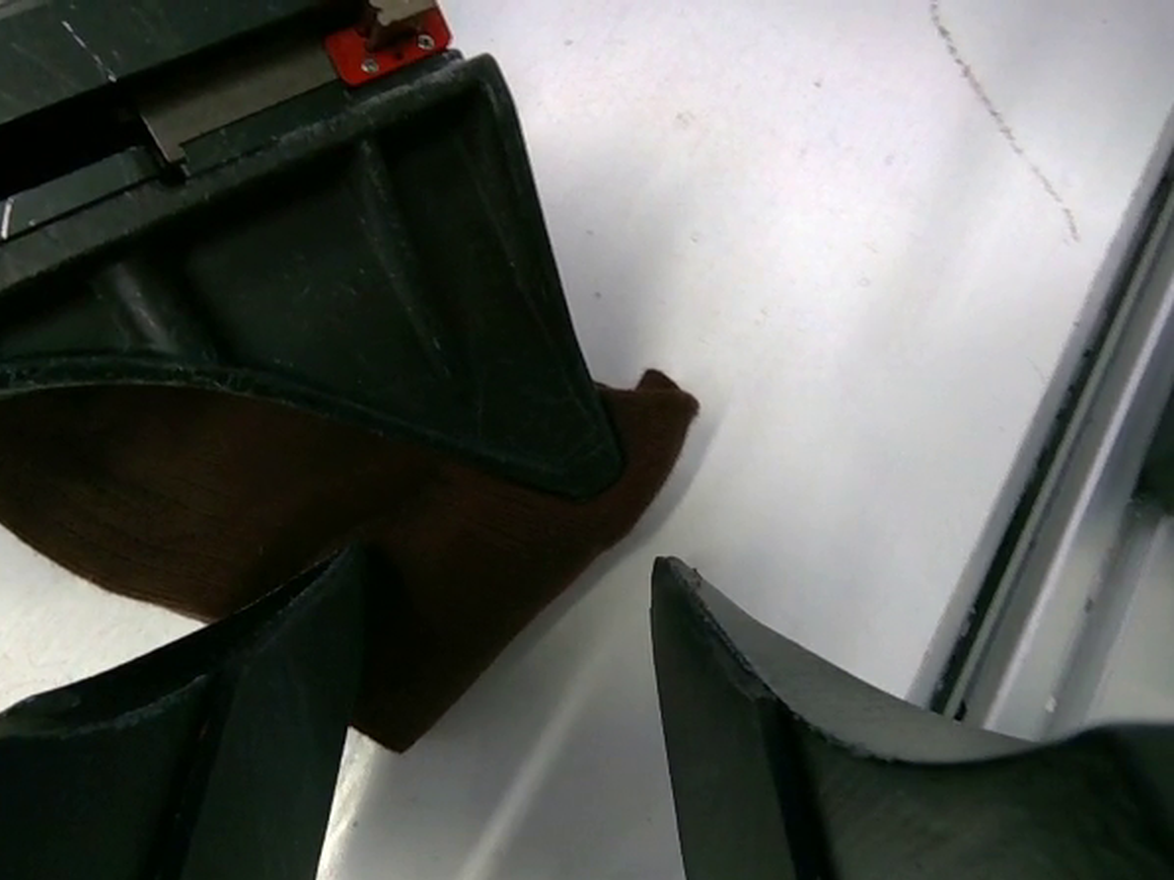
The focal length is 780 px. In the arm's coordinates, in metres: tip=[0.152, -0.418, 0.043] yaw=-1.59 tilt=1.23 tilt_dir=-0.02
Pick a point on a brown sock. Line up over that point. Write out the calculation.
Brown sock: at (184, 498)
Going straight down, the gripper lands at: (511, 593)
Error right in the image ≈ -0.077 m
Error up in the image ≈ 0.021 m
Image right, in the arm's axes = (cos(yaw), sin(yaw)) = (cos(-1.59), sin(-1.59)) = (-0.019, -1.000)
Image up, in the arm's axes = (-sin(yaw), cos(yaw)) = (1.000, -0.019)
Move = error right × image right + error up × image up = -0.077 × (-0.019, -1.000) + 0.021 × (1.000, -0.019) = (0.022, 0.077) m
Goal = tip + move = (0.152, -0.418) + (0.022, 0.077) = (0.174, -0.341) m
Distance to move = √(0.022² + 0.077²) = 0.080 m
Lined up before the move (within 0.02 m)? 0.080 ≥ 0.02, so no
